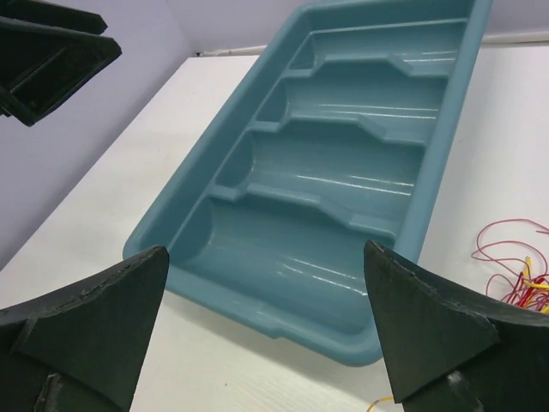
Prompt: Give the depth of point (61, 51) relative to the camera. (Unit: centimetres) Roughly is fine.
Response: 23 cm

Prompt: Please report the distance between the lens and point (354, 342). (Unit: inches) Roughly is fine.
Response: 10 in

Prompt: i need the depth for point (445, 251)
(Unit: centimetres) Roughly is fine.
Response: 35 cm

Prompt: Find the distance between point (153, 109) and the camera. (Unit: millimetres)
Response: 740 mm

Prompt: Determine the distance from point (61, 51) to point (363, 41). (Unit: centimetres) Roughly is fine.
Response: 46 cm

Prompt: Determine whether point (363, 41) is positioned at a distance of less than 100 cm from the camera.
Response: yes

